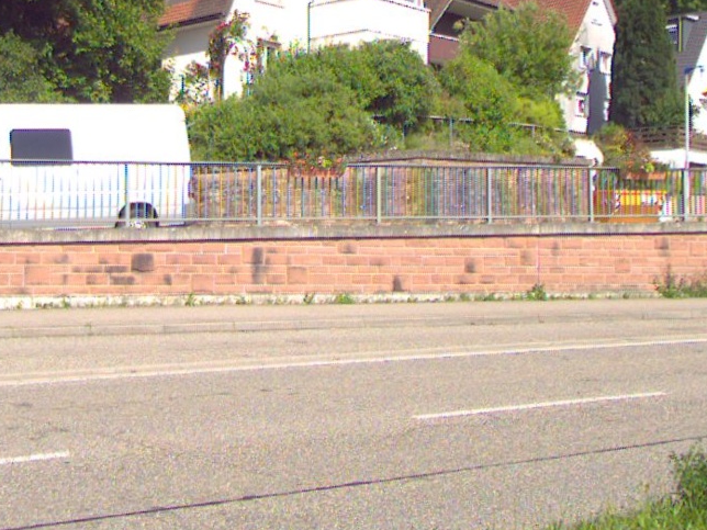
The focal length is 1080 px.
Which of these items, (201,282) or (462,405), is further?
(201,282)

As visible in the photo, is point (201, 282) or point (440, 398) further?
point (201, 282)

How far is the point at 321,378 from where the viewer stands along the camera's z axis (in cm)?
987

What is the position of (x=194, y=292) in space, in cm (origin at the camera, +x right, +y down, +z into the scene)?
(-254, 43, 1702)

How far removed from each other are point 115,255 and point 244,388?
7.69 metres

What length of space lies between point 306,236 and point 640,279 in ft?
23.5

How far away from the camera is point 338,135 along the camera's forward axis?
26104 millimetres

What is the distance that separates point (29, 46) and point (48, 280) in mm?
9212

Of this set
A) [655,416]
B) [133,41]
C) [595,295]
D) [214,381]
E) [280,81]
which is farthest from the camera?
[133,41]

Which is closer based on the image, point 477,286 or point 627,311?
point 627,311

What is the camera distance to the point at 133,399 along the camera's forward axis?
27.7 feet

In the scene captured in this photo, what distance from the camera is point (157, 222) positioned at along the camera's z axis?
16.6 meters

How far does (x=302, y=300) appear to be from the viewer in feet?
54.0

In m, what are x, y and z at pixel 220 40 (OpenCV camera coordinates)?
(-3.58, -5.76, 28.44)

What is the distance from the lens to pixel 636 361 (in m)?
11.9

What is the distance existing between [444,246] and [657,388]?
9571 mm

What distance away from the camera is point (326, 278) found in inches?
722

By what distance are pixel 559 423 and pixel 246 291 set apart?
977cm

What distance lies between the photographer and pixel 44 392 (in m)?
8.54

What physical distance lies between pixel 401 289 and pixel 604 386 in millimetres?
9201

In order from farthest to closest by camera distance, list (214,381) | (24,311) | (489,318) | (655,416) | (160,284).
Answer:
(160,284) → (489,318) → (24,311) → (214,381) → (655,416)

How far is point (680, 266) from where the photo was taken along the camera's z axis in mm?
22322

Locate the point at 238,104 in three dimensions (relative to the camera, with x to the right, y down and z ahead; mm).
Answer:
(-2728, -3644, 25335)
